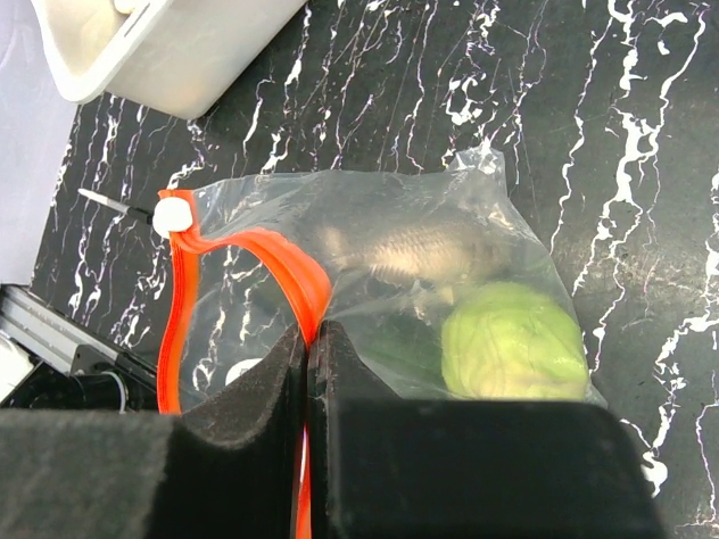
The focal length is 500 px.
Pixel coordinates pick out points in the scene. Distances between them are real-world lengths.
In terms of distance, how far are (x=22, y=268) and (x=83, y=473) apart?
32.82 inches

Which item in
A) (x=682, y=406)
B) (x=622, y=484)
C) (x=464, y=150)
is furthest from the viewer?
(x=464, y=150)

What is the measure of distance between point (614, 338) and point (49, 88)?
2.532 ft

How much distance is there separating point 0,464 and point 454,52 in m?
0.445

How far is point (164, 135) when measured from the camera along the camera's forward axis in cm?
58.5

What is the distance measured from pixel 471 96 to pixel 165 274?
376mm

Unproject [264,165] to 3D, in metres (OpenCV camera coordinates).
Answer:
(-0.098, -0.107, 0.503)

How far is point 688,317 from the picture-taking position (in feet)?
1.044

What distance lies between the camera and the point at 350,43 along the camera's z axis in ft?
1.543

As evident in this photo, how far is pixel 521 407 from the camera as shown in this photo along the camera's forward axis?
0.116 feet

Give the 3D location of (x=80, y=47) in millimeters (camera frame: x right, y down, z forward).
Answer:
(-283, -225, 484)

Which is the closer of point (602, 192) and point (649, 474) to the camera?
point (649, 474)

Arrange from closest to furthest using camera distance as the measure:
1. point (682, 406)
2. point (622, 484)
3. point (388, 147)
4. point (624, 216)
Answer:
1. point (622, 484)
2. point (682, 406)
3. point (624, 216)
4. point (388, 147)

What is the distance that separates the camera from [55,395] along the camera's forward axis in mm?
474

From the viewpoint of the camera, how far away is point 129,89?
17.87 inches

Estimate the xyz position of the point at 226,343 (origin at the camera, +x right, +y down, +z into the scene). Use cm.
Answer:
(-13.9, 7.8, 50.9)

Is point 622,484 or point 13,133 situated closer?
point 622,484

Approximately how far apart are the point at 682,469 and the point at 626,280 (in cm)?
12.1

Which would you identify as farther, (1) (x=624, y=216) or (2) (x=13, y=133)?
(2) (x=13, y=133)

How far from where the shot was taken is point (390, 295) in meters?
0.380

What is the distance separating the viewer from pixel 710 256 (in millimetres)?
317

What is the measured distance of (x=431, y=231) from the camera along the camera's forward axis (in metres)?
0.399
